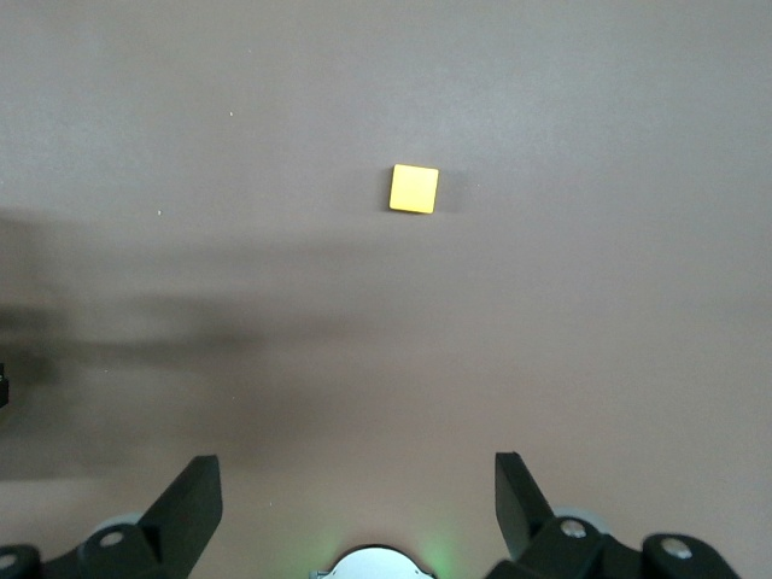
Query: Could you work out how far sideways the hand has to go to line up with the yellow cube at 414,186? Report lengths in cm. Reply in plain English.
Result: The sideways correction needed to align the end effector with the yellow cube at 414,186 is 4.3 cm right.
Query: Determine, in the wrist camera frame, whether the TCP must shift up or down to point straight at the yellow cube at 414,186. Reply in plain English.
Result: Per the wrist feed, pointing the jaws at the yellow cube at 414,186 needs a move up.
Query: How far should the end effector advance along its axis to be level with the yellow cube at 414,186? Report lengths in cm. Reply in plain English.
Result: Measured along the approach axis, the fingertips are short of the yellow cube at 414,186 by 39.0 cm.
